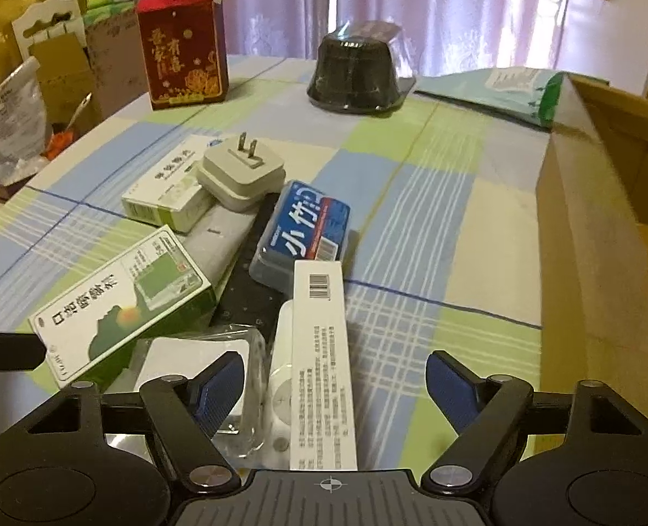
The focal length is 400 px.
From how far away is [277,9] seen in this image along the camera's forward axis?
134.4cm

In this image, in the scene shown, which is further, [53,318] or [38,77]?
[38,77]

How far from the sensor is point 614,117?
0.282 metres

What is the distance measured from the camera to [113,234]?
335mm

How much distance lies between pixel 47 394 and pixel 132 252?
0.378ft

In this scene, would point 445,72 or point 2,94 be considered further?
point 445,72

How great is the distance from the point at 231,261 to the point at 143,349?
0.116 meters

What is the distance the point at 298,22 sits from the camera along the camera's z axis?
136.6 cm

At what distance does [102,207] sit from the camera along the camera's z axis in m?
0.364

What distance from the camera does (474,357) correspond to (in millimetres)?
242

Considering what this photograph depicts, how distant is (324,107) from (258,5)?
1.198 meters

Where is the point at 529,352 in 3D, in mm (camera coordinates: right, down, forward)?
(134, 59, 241)

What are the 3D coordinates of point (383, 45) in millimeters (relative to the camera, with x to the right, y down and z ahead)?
(73, -269, 454)

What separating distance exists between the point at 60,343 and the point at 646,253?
0.962ft

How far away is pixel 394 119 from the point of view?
1.567 feet

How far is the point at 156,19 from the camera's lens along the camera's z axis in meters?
0.424

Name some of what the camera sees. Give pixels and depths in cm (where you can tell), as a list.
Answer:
- black tub [354, 72]: 46.3 cm
- open cardboard box [634, 264]: 12.7 cm
- long white box [324, 363]: 18.1 cm
- red box [184, 45]: 45.6 cm
- green-and-white medicine box [123, 303]: 22.3 cm
- blue-labelled clear case [304, 231]
